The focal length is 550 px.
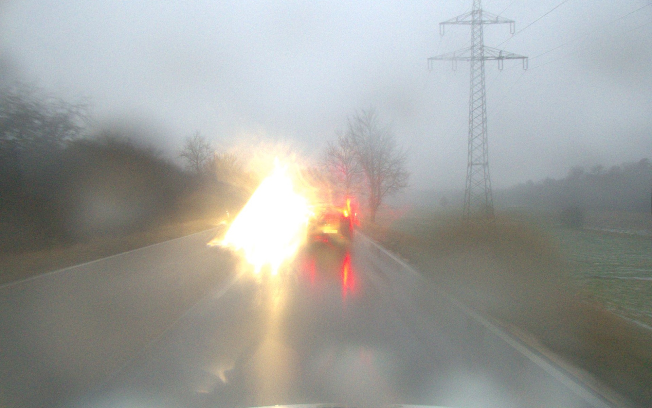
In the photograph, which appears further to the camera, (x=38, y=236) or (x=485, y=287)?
(x=38, y=236)

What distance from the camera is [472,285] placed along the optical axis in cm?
1018

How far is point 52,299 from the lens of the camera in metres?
8.41

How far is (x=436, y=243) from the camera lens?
19975 millimetres

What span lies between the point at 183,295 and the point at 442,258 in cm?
749

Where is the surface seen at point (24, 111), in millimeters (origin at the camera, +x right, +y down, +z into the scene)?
(-11608, -3209, 20780)

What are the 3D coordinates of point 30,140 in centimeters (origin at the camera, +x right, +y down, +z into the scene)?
(-1128, -215, 2057)

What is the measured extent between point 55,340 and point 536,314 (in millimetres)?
6011

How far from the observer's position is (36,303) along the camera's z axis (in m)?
8.27

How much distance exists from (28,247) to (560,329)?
58.1ft

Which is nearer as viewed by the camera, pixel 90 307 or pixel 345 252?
pixel 90 307

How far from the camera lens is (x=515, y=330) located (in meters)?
6.81

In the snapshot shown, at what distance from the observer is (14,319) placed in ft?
22.8

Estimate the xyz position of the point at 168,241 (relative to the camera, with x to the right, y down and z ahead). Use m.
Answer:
(-6.26, 1.50, 21.06)

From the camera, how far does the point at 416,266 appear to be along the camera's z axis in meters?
13.7

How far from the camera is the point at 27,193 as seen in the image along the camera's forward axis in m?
20.1

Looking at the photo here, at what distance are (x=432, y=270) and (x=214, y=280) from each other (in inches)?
195

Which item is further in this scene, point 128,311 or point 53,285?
point 53,285

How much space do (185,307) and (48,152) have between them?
1663 centimetres

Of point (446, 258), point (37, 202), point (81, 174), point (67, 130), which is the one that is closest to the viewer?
point (446, 258)

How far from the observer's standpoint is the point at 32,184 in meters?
19.7

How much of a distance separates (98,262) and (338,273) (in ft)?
26.0

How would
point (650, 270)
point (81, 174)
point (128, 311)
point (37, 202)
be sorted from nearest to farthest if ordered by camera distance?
point (128, 311) → point (37, 202) → point (81, 174) → point (650, 270)
